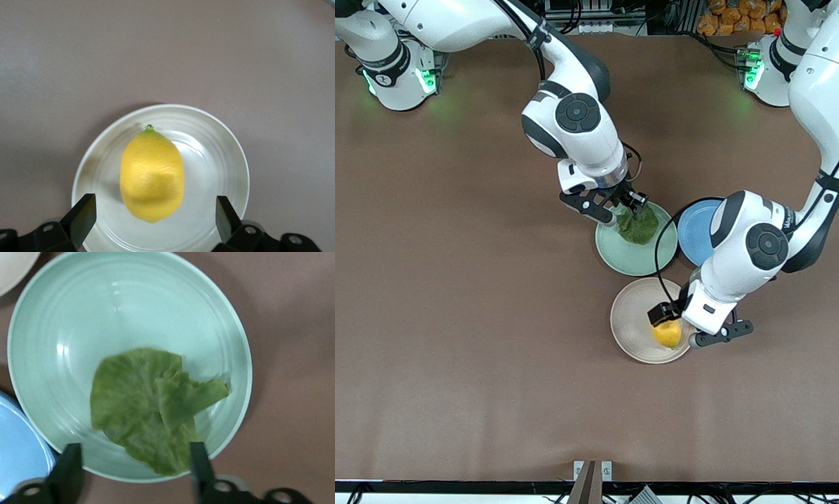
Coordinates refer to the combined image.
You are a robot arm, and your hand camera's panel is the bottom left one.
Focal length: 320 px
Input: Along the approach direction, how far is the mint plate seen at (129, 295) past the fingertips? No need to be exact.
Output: 9 centimeters
